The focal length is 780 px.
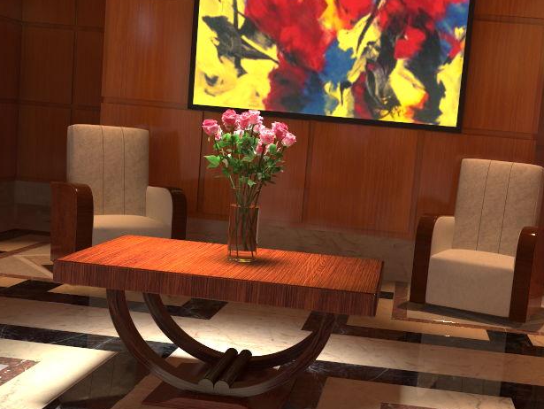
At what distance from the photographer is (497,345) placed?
13.6ft

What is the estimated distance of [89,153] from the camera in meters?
5.35

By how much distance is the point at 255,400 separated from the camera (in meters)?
2.99

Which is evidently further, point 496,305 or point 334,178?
point 334,178

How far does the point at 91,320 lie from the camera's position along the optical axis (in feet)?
13.4

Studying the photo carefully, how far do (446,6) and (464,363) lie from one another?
2.75m

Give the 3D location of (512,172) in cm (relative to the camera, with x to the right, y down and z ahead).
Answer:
(156, -21, 499)

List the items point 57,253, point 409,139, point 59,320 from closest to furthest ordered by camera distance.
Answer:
point 59,320
point 57,253
point 409,139

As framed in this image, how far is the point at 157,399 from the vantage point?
9.82 ft

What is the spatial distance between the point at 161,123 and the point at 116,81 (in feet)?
1.51

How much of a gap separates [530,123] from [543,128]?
2.23 m

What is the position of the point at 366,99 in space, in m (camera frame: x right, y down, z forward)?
(0.68, -0.75, 5.60)

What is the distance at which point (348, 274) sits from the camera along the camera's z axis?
2.99 meters

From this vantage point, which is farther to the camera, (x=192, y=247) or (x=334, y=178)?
(x=334, y=178)

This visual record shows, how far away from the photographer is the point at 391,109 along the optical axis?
5.57 metres

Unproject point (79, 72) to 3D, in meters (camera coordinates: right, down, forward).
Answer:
(-1.98, -1.36, 8.32)

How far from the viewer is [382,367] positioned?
3.61 meters

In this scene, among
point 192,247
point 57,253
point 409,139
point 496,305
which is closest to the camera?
point 192,247

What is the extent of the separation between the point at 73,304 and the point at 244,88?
2.12 m

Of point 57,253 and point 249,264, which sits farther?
point 57,253

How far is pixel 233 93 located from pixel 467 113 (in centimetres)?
170

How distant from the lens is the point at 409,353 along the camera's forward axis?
3.88 m

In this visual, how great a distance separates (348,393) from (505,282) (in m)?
1.76
